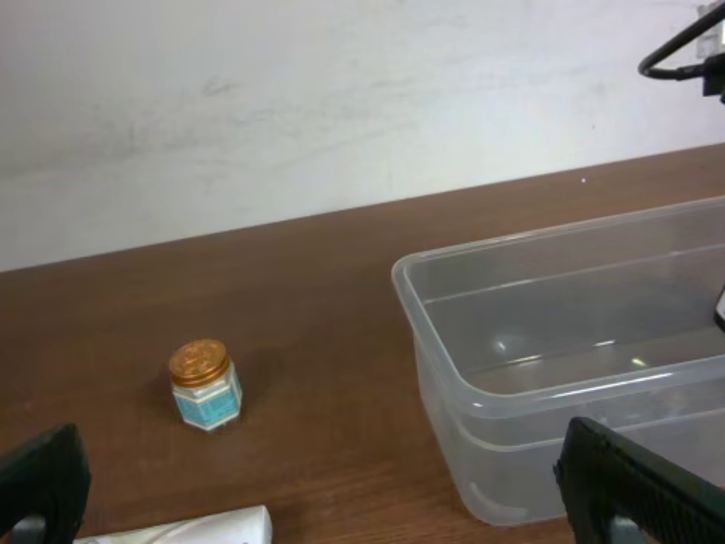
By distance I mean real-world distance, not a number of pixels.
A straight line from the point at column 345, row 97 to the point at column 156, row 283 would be 29.7 centimetres long.
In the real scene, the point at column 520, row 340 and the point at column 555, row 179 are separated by 35.8 centimetres, point to point.
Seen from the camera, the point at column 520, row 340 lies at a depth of 34.9 centimetres.
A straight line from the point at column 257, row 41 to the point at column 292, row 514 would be 46.2 centimetres long.
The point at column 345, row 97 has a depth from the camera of 56.3 centimetres.
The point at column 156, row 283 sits 51.2 centimetres from the camera.
